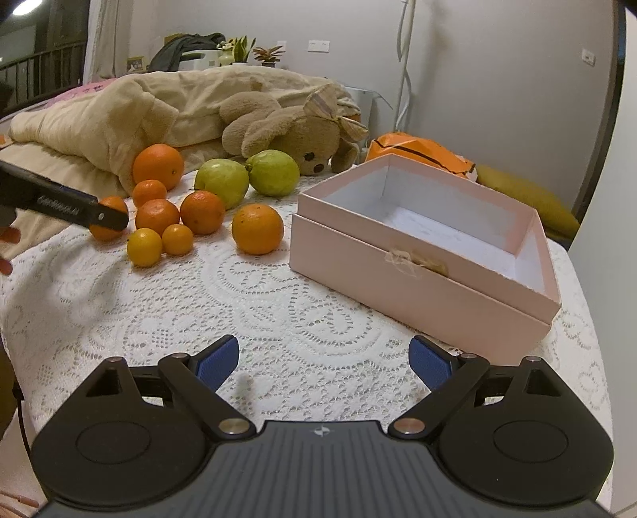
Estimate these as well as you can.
1. Give your best guess for how wide the small yellow-orange round fruit seen at [257, 225] is. Roughly is fine. Write numbers in words.
four centimetres
2. Depth comparison between the yellow cushion seen at [556, 218] and the small yellow-orange round fruit seen at [257, 225]: which is farther?
the yellow cushion
3. Not the pixel distance, the real one: how far is the small yellow-orange round fruit seen at [257, 225] from the pink fruit box seen at [432, 249]? Roughly is fine. Write numbers in words.
fourteen centimetres
4. distance camera the pink fruit box
Roughly is fine. Write numbers in words.
seventeen centimetres
